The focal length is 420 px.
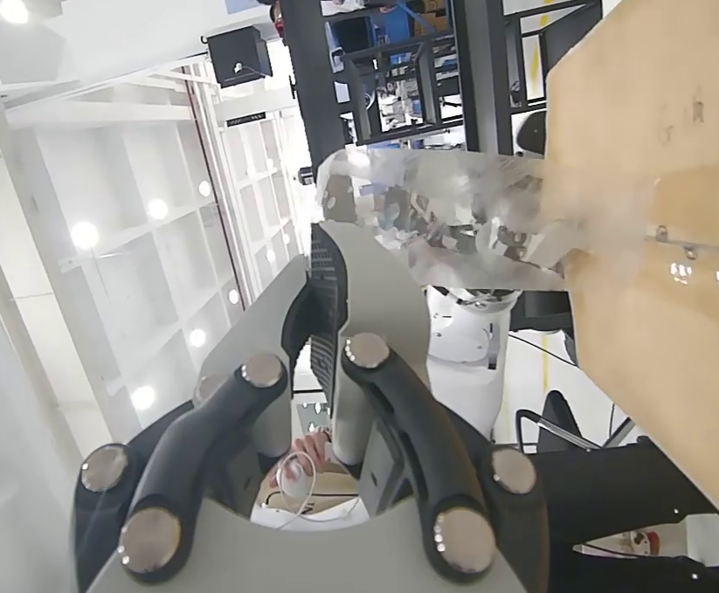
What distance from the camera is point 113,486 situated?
0.069 meters

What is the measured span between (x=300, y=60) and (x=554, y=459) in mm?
848

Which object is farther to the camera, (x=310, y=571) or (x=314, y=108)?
(x=314, y=108)

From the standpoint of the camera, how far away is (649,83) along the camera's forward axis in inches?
7.55

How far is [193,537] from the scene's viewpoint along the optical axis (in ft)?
0.216

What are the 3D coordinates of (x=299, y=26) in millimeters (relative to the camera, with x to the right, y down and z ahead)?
(-103, -462, 661)

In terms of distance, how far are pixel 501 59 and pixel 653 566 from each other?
0.858 meters

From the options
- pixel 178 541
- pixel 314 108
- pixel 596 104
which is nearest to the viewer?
pixel 178 541

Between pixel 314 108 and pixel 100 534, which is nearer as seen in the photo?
pixel 100 534

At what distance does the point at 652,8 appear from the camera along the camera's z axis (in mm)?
173

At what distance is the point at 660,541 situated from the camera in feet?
3.872

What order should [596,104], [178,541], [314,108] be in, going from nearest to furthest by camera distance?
[178,541]
[596,104]
[314,108]

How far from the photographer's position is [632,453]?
2.603 feet

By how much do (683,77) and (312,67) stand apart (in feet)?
2.181

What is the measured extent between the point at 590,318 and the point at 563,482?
59.3 cm

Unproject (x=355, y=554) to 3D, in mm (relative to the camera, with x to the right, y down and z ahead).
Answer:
(-1, 37, 67)

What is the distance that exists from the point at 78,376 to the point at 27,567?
1438 millimetres

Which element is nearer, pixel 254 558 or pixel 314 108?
pixel 254 558

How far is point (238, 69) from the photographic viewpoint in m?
3.239

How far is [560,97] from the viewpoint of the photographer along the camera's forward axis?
0.293m

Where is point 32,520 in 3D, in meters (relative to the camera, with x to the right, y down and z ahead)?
(-2.560, 1.784, 3.358)

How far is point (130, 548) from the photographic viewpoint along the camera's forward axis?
0.060m

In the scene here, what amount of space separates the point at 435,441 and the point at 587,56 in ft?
0.878
